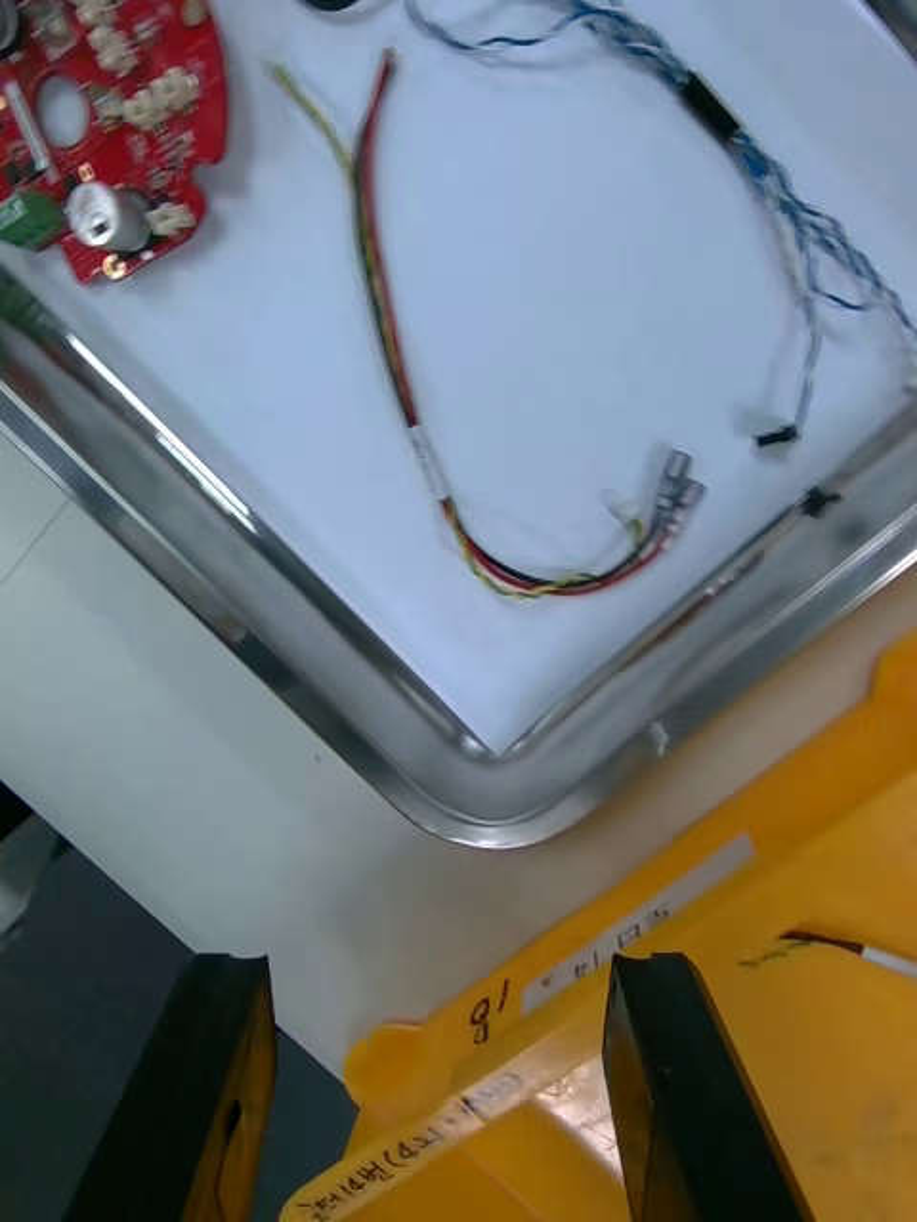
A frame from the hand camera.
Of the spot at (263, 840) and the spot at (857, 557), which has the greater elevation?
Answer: the spot at (857, 557)
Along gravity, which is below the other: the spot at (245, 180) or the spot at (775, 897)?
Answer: the spot at (245, 180)
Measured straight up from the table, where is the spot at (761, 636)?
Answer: approx. 24 millimetres
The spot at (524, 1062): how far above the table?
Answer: approx. 68 millimetres
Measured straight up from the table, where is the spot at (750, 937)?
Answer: approx. 66 millimetres
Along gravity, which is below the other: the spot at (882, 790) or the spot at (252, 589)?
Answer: the spot at (252, 589)
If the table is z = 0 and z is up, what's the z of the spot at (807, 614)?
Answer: approx. 25 millimetres
